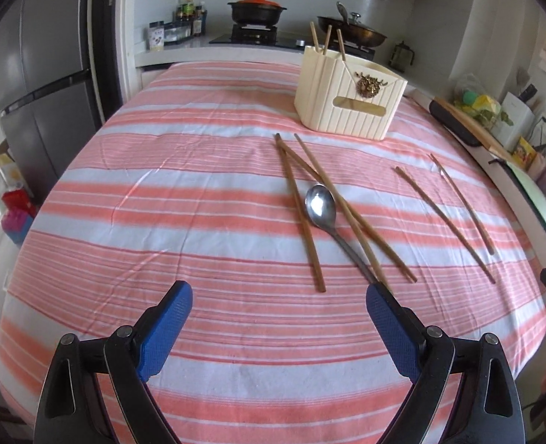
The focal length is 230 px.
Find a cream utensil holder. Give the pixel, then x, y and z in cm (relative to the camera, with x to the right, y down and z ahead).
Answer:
(348,95), at (11.3, -18.9, 29.4)

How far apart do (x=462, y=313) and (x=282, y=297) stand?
0.648 ft

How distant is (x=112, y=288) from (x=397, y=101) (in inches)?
17.50

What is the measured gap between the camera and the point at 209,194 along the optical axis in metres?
0.227

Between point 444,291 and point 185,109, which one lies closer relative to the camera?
point 444,291

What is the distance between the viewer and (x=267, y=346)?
143mm

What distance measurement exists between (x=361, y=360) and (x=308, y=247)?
0.108m

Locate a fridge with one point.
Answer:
(39, 85)

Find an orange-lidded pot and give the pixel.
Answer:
[256, 8]

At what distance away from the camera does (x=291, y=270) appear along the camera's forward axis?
0.607ft

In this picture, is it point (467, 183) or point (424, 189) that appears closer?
point (424, 189)

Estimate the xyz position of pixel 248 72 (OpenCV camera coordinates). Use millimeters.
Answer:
(-69, -406, 525)

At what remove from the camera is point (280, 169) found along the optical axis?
267mm

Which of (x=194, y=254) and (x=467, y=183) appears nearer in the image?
(x=194, y=254)

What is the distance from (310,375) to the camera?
13.1 centimetres

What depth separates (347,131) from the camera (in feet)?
1.131

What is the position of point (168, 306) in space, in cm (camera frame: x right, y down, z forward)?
(-4.5, 3.6, 8.6)

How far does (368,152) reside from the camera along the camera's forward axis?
32.3 cm

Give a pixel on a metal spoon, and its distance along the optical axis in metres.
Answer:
(321, 205), 0.218 metres

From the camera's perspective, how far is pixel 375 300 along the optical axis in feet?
0.321
